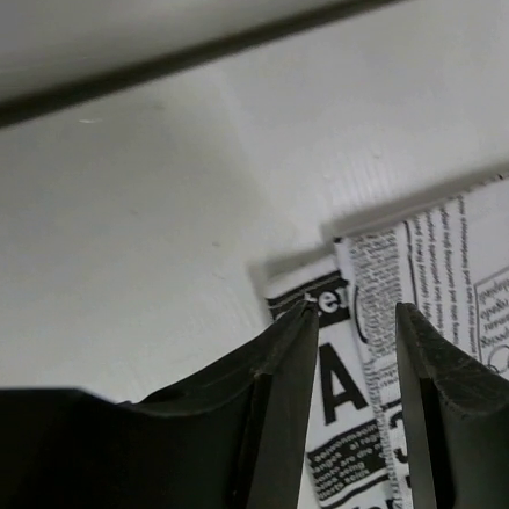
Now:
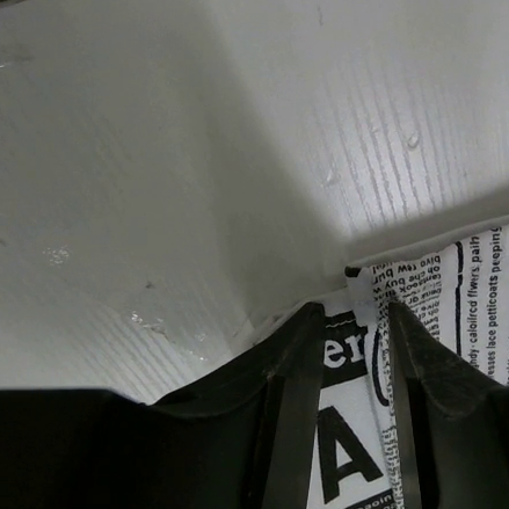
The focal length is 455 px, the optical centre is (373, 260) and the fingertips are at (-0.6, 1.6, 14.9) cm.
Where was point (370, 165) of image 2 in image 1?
[351, 169]
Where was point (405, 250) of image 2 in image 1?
[371, 225]
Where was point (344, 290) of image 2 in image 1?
[333, 254]
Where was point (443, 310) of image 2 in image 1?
[402, 272]
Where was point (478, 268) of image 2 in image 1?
[420, 240]
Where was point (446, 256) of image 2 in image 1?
[398, 230]
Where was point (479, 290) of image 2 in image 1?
[424, 256]
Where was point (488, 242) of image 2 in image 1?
[424, 220]
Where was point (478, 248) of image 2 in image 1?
[418, 225]
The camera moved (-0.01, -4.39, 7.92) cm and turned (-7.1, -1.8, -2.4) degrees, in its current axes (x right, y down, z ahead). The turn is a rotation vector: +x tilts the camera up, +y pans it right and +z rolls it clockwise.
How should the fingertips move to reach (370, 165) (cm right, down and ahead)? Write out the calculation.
Match in image 1: (351, 169)
Lens distortion: small
Corrected for the turn = (351, 169) rotated by (7.1, 1.8, 2.4) degrees = (370, 108)
Disparity in y = 108 - 165 = -57 px
Pixels from centre = 108 - 260 = -152 px
Depth = (focal length * move down - pixels from centre * move ahead) / disparity = (455 * (-4.39) - (-152) * 7.92) / (-57) = (-1997.45 - (-1203.84)) / (-57) = -793.61 / (-57) = 13.9 cm
Right of the camera = (x - centre x) * depth / focal length = (370 - 373) * 13.9 / 455 = -0.1 cm
Down from the camera = (y - centre y) * depth / focal length = (165 - 260) * 13.9 / 455 = -2.9 cm
From the fingertips = (right, down, depth) - fingertips = (-0.1, -2.9, 13.9) - (-0.6, 1.6, 14.9) = (0.5, -4.5, -1.0) cm
Would the fingertips close on that exact spot? no
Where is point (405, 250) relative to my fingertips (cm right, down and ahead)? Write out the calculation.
Match in image 1: (371, 225)
Lens distortion: small
Corrected for the turn = (371, 225) rotated by (7.1, 1.8, 2.4) degrees = (388, 168)
Disparity in y = 168 - 250 = -82 px
Pixels from centre = 168 - 260 = -92 px
Depth = (focal length * move down - pixels from centre * move ahead) / disparity = (455 * (-4.39) - (-92) * 7.92) / (-82) = (-1997.45 - (-728.64)) / (-82) = -1268.81 / (-82) = 15.5 cm
Right of the camera = (x - centre x) * depth / focal length = (405 - 373) * 15.5 / 455 = 1.1 cm
Down from the camera = (y - centre y) * depth / focal length = (250 - 260) * 15.5 / 455 = -0.3 cm
From the fingertips = (right, down, depth) - fingertips = (1.1, -0.3, 15.5) - (-0.6, 1.6, 14.9) = (1.7, -1.9, 0.6) cm
Would the fingertips close on that exact spot? no
